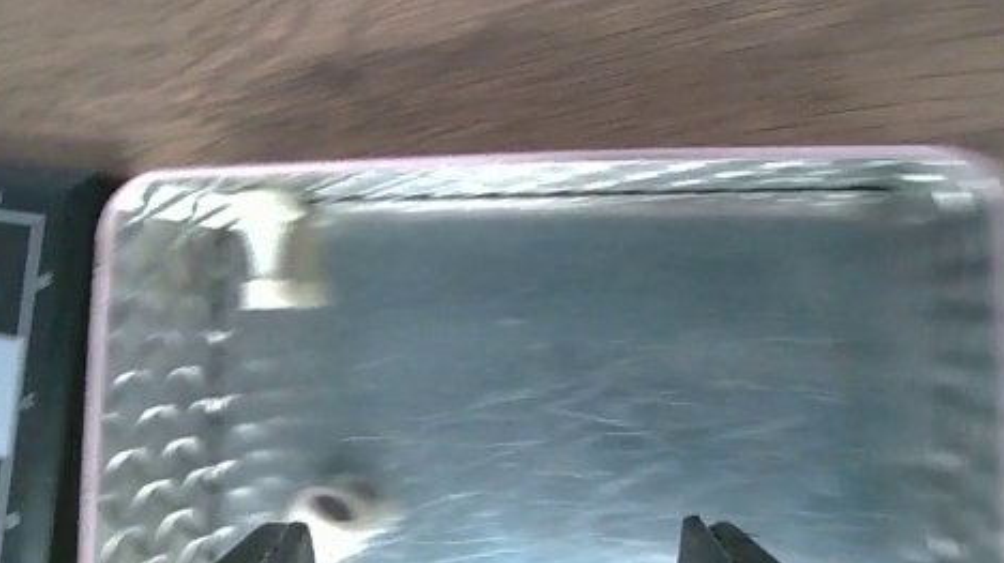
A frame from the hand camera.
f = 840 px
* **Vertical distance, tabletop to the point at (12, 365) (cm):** 1.6
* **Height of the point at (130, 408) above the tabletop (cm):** 3.7
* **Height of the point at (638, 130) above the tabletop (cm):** 0.0
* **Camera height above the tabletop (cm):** 19.5
